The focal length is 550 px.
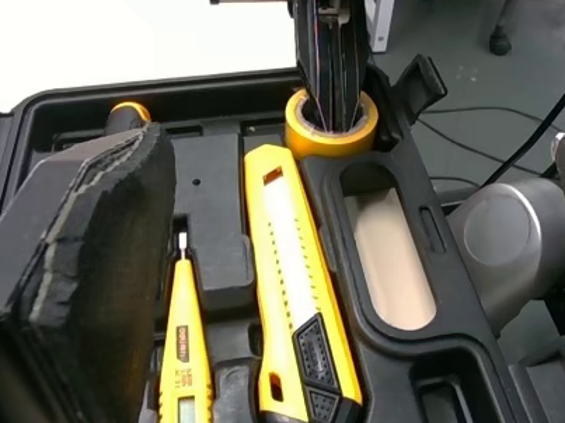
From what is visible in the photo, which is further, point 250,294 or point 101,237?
point 250,294

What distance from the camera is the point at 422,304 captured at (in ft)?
0.684

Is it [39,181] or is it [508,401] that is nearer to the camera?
[39,181]

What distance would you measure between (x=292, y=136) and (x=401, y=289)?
0.288ft

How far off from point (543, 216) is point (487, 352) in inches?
9.02

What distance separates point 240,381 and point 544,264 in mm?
274

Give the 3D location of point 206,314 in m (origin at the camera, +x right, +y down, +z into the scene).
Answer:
(-0.029, 0.040, 0.219)

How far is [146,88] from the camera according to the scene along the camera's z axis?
28.0 cm

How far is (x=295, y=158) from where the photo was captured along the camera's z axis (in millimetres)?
261

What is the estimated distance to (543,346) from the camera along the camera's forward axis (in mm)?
193

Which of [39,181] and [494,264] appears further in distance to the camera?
[494,264]

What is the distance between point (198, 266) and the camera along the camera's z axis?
0.731ft

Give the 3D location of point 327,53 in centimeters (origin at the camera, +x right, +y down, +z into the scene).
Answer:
(2.1, -7.3, 25.1)

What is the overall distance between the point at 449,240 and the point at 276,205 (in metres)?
0.074

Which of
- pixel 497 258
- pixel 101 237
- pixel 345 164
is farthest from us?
pixel 497 258

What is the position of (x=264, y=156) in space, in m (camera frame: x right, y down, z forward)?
(-0.008, -0.026, 0.257)

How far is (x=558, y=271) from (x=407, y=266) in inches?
8.65

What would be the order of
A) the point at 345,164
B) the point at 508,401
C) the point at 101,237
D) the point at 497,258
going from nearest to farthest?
the point at 101,237, the point at 508,401, the point at 345,164, the point at 497,258

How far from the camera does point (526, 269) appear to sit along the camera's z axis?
39.0cm

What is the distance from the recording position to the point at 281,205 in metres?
0.238

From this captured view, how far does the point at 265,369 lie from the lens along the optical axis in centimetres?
19.6

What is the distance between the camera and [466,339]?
19.4 centimetres

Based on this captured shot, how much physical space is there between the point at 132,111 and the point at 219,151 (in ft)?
0.160
